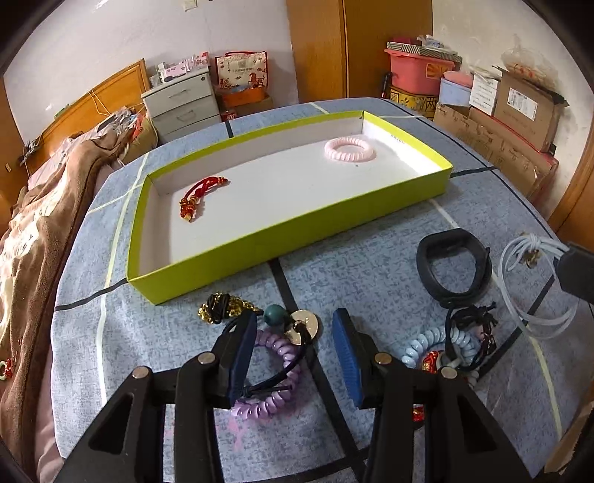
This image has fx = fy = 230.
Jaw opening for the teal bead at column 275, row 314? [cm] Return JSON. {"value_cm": 1.4}
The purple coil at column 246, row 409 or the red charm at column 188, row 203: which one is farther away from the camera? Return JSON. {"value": "red charm"}
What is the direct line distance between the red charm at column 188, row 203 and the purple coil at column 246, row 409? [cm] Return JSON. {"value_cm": 17.5}
